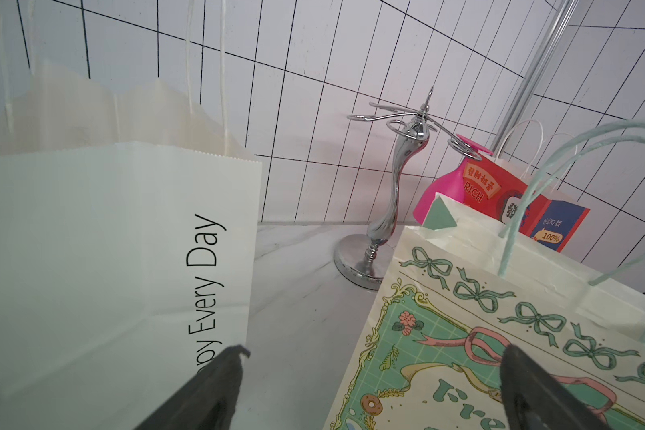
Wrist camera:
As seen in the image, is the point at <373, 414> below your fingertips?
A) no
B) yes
B) yes

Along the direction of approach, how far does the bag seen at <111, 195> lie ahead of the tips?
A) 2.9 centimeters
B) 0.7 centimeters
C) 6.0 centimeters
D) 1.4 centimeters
C) 6.0 centimeters

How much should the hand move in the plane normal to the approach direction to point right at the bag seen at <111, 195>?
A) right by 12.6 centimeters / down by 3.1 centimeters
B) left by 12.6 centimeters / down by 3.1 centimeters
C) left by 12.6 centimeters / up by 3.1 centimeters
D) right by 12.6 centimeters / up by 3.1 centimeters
C) left by 12.6 centimeters / up by 3.1 centimeters

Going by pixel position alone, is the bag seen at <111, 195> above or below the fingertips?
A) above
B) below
A) above

